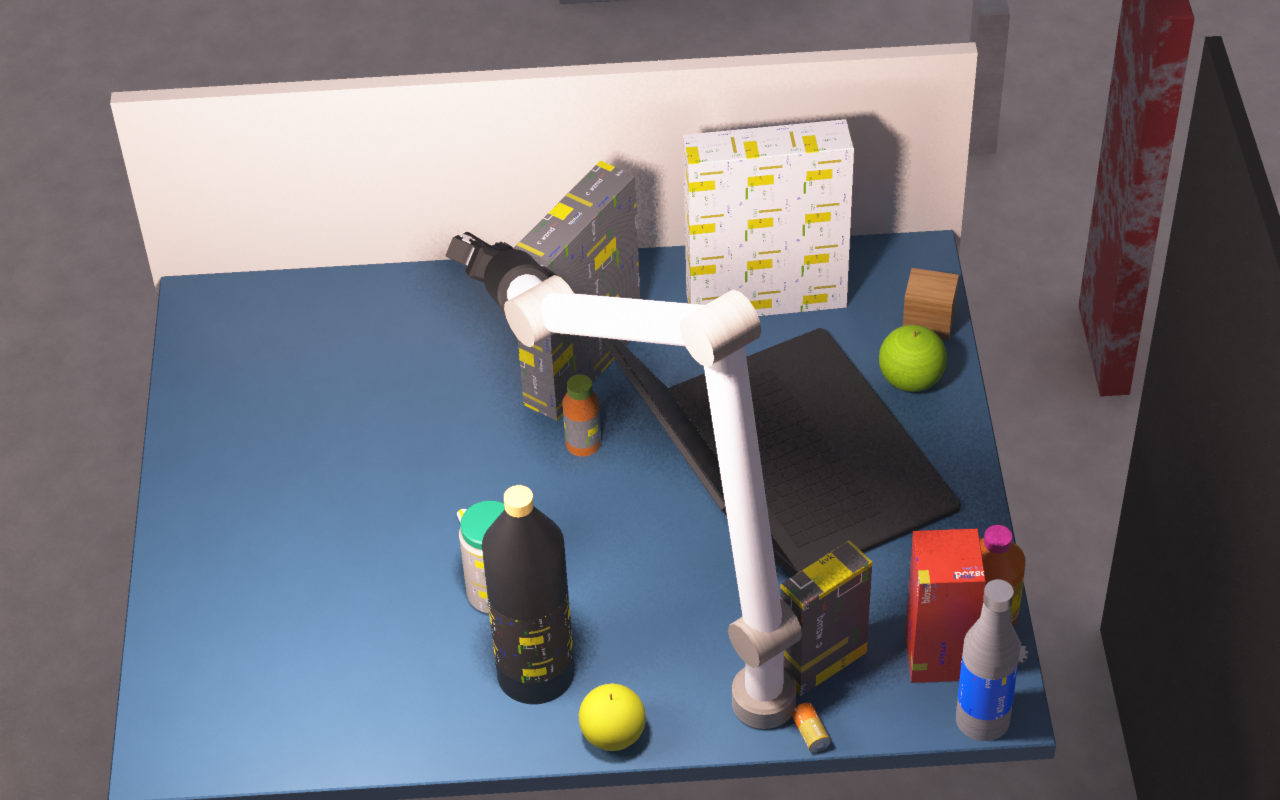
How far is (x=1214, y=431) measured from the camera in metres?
3.20

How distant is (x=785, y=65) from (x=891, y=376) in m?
0.40

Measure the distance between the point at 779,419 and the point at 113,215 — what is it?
2.05 metres

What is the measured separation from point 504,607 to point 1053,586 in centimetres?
160.7

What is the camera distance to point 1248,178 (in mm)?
2962

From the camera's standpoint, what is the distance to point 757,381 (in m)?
3.13

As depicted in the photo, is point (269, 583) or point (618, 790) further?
point (618, 790)

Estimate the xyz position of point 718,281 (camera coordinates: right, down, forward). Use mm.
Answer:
(99, -149, 3170)

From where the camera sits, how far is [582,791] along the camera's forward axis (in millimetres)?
3854

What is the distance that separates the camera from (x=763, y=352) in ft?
10.39

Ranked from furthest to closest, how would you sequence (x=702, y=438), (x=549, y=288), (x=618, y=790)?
(x=618, y=790) > (x=702, y=438) > (x=549, y=288)

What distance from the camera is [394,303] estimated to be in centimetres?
325.9

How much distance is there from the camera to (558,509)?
3.02 meters

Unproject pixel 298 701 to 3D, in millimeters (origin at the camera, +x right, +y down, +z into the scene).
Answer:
(-384, 339, 2843)

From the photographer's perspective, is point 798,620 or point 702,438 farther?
point 702,438

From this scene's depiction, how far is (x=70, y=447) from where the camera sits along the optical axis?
4.35 m

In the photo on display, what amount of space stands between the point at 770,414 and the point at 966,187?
174.1 cm
